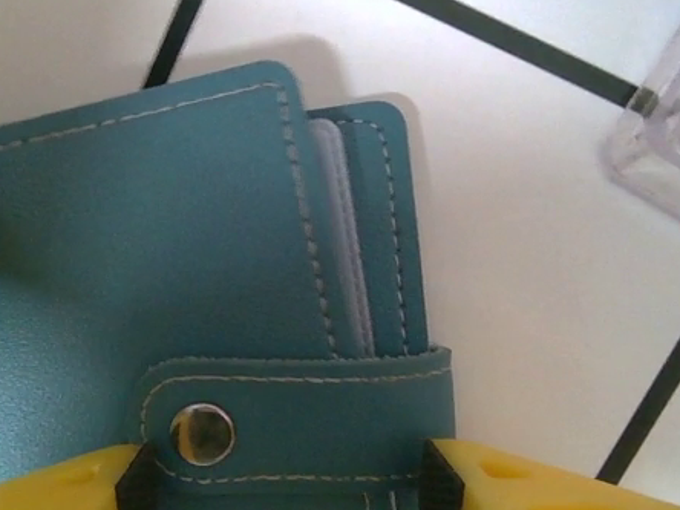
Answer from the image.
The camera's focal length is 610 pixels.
The horizontal offset in the image from the tool tip to the card holder located at (137, 245) is 2 cm to the left.
For the jaws to point directly at the card holder located at (137, 245), the camera frame direction is up.
